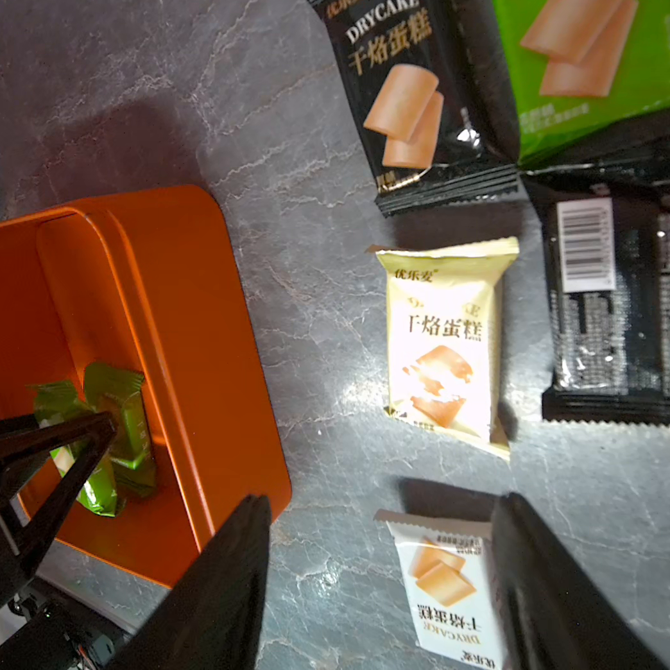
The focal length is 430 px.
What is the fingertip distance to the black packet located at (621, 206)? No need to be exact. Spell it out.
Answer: Eleven centimetres.
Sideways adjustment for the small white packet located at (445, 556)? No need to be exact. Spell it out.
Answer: Right three centimetres.
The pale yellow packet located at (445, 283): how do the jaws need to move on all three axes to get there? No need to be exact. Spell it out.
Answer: Right two centimetres, up two centimetres, forward eight centimetres.
